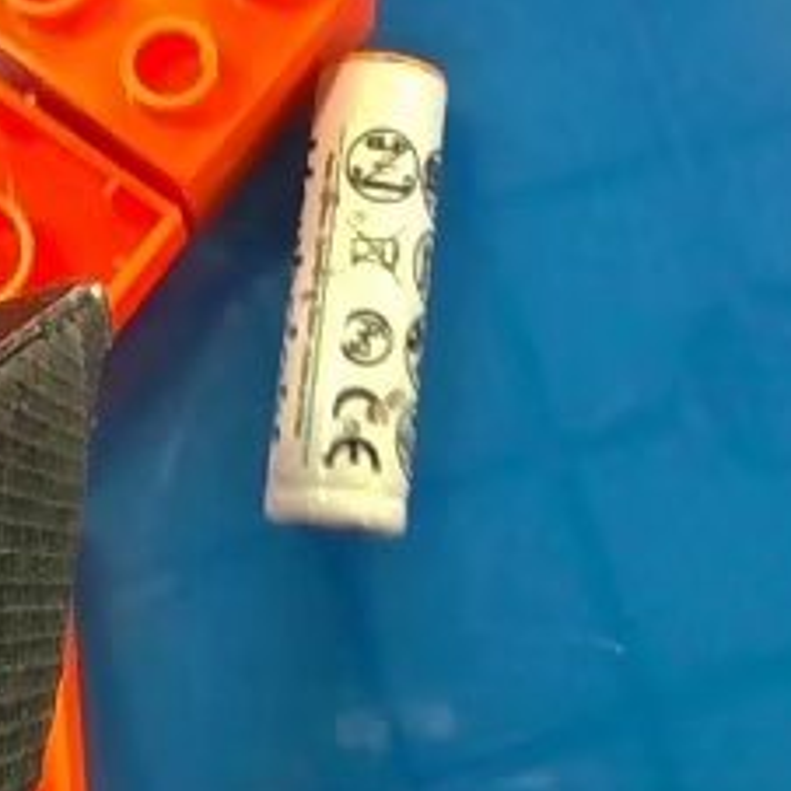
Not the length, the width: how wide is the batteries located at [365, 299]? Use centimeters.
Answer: 1.4 cm
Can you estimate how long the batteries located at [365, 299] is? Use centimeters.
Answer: 4.8 cm
